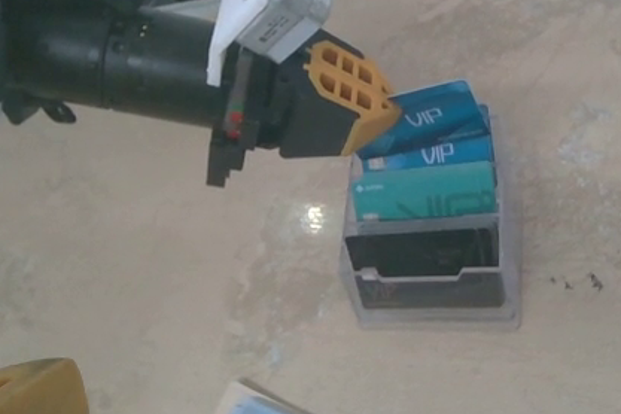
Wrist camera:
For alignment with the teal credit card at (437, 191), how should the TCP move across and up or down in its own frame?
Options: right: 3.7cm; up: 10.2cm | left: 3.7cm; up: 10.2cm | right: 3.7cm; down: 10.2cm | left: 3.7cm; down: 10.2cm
right: 3.7cm; down: 10.2cm
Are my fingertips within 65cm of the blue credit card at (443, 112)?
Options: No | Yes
Yes
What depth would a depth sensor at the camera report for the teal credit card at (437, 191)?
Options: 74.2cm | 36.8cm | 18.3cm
36.8cm
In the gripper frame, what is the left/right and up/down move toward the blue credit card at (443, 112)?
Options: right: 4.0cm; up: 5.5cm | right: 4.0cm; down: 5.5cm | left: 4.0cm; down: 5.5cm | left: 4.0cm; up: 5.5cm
right: 4.0cm; down: 5.5cm
